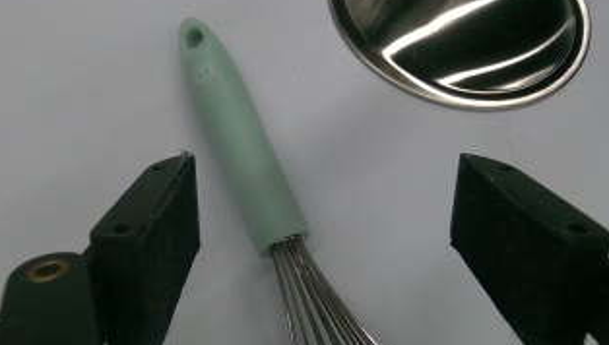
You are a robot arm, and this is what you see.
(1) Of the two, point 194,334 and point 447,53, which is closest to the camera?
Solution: point 194,334
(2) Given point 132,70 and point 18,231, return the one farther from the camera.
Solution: point 132,70
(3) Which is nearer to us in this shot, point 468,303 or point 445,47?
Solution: point 468,303
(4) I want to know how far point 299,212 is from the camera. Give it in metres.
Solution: 0.160
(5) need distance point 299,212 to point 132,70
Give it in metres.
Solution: 0.117
